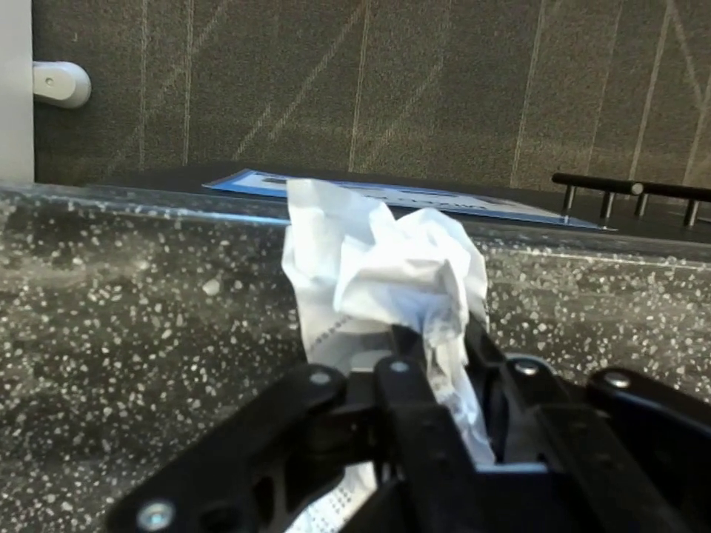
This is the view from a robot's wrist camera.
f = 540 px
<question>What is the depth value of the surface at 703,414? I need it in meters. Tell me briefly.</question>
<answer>About 0.113 metres from the camera.</answer>
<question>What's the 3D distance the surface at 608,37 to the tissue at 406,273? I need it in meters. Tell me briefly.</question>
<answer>Somewhere around 1.045 metres.</answer>
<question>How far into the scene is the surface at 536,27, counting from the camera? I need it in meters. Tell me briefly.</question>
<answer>Close to 0.994 metres.</answer>
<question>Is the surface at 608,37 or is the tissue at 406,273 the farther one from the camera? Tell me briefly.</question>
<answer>It would be the surface at 608,37.</answer>
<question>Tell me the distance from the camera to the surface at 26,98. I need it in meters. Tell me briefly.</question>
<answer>0.897 metres.</answer>
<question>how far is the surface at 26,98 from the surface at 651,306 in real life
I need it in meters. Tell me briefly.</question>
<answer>~1.010 metres</answer>
